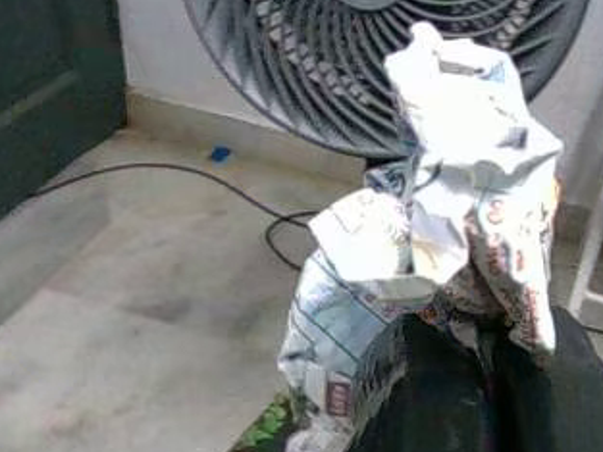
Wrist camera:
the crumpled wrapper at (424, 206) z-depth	2.9 inches
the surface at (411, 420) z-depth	2.5 inches
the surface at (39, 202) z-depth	51.7 inches
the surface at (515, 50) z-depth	18.1 inches
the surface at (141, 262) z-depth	47.8 inches
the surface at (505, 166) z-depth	2.8 inches
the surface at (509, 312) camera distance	2.8 inches
